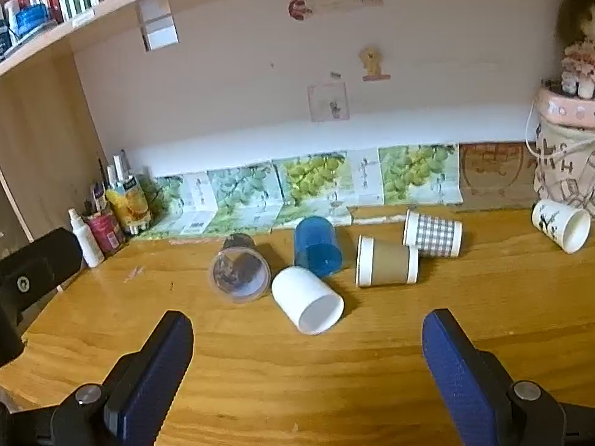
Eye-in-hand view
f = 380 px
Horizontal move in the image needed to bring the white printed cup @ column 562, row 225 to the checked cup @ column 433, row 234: left.
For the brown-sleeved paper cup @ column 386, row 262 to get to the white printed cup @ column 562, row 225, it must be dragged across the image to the right.
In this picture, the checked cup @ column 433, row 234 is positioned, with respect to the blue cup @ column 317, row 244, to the right.
